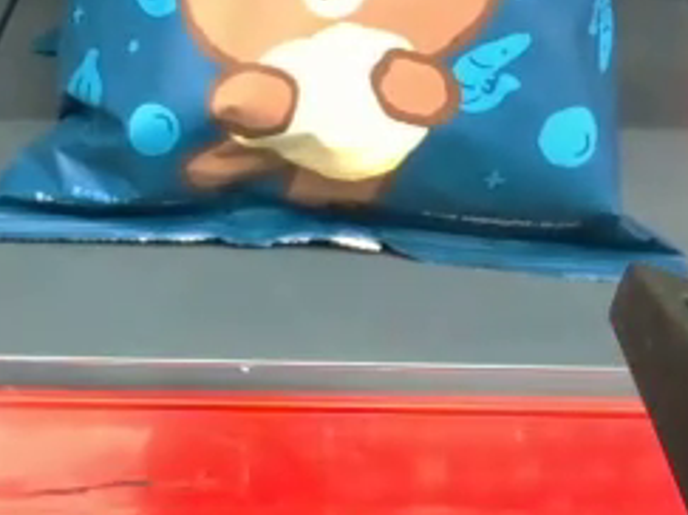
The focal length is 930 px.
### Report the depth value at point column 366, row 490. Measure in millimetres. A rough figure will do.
It's 255 millimeters away.

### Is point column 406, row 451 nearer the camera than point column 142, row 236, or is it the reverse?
Point column 406, row 451 is in front.

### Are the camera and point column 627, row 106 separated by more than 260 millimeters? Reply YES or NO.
YES

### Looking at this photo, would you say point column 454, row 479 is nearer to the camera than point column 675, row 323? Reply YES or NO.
NO

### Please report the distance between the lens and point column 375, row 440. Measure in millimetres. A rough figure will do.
I'd estimate 252 millimeters.

